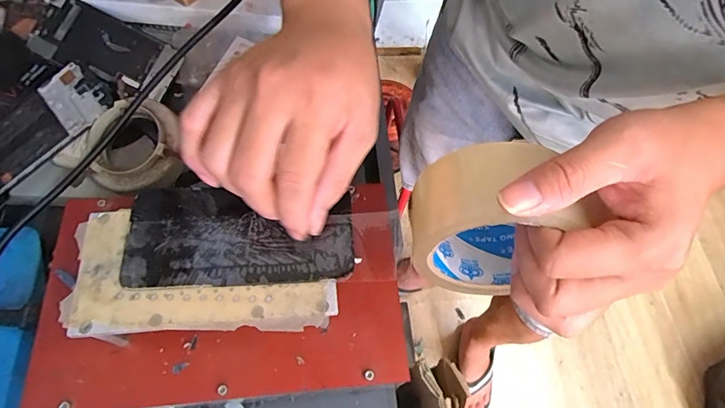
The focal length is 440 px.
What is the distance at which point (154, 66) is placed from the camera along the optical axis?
0.445 metres

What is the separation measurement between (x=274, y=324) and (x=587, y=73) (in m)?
0.299

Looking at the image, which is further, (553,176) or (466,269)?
(466,269)

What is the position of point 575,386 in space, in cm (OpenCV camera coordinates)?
(55.1, 47.2, 112.9)

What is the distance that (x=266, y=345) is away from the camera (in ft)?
1.028

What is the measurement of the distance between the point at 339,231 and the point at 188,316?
0.352ft

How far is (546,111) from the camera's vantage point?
1.484ft

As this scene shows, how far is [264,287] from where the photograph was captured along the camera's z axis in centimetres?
27.5

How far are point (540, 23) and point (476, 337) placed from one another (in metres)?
0.818

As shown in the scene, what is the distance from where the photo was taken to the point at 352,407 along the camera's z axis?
1.225 feet

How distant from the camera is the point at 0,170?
1.336 feet

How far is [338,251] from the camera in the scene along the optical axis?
28.7 cm

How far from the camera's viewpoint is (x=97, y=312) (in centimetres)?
26.2

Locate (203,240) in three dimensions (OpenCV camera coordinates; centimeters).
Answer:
(-10.4, 2.4, 28.4)

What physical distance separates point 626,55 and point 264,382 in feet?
1.090

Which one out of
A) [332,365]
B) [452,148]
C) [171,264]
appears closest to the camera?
[171,264]

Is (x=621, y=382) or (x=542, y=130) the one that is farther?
(x=621, y=382)

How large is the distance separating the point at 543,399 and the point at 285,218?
3.647 feet

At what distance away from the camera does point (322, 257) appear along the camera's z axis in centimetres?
28.4

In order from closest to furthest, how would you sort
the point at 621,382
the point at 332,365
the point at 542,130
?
the point at 332,365 < the point at 542,130 < the point at 621,382

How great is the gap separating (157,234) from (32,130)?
241 millimetres

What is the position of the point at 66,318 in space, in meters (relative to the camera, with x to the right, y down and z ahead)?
(-0.177, 0.068, 0.260)
